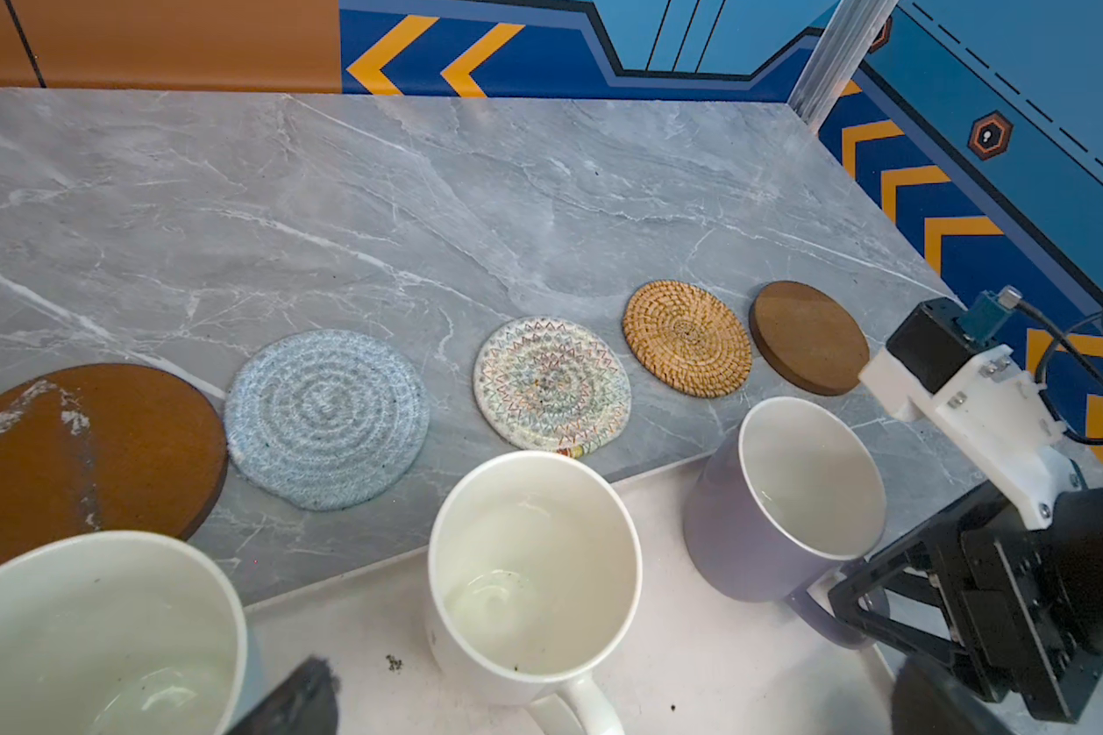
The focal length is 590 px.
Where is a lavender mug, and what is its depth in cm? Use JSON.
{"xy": [816, 466], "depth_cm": 35.2}
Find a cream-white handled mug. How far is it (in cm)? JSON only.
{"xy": [536, 568], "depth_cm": 29.8}
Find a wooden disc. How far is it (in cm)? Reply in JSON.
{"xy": [86, 451], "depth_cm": 27.9}
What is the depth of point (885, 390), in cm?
26.4
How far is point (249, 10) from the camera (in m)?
0.454
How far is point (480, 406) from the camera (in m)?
0.367
